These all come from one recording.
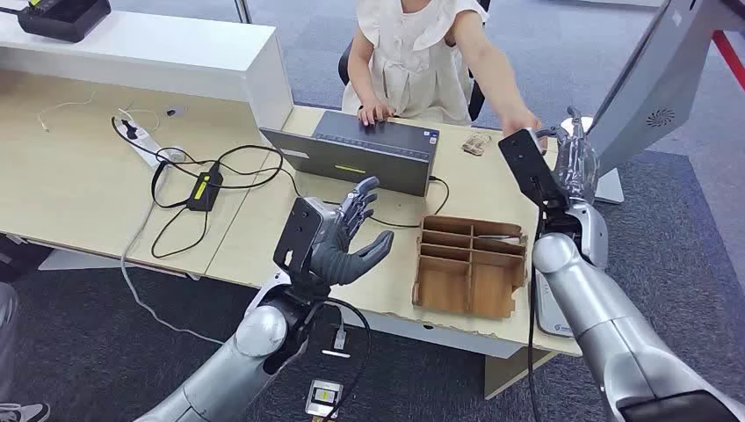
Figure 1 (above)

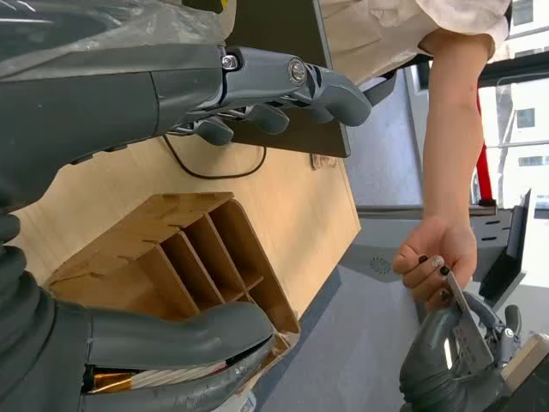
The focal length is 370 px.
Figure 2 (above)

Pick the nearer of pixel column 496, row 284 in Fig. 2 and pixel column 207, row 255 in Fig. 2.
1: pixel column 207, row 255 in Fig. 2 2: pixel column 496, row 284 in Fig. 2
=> 1
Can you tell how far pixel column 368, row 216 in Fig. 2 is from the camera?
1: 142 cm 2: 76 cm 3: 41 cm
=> 1
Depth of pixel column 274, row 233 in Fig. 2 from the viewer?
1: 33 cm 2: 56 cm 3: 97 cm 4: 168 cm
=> 2
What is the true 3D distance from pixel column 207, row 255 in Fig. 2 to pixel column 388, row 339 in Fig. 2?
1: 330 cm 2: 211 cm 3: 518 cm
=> 2
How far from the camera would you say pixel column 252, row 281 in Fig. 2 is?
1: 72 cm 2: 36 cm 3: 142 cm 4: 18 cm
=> 2
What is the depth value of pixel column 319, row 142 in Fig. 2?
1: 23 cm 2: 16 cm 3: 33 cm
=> 3
